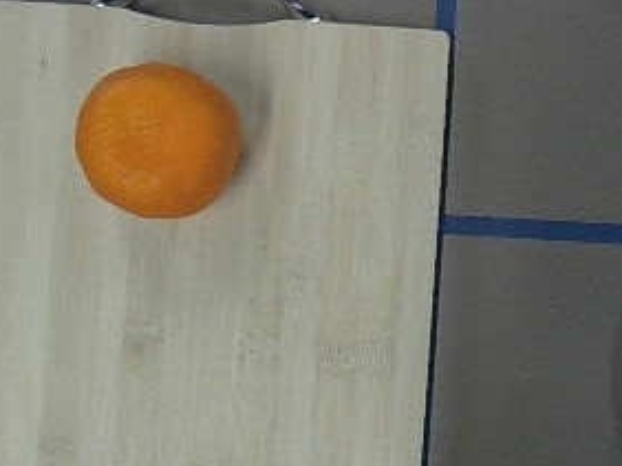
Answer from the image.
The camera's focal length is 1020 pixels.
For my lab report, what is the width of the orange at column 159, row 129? 7.1 centimetres
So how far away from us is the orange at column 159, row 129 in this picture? 44.1 centimetres
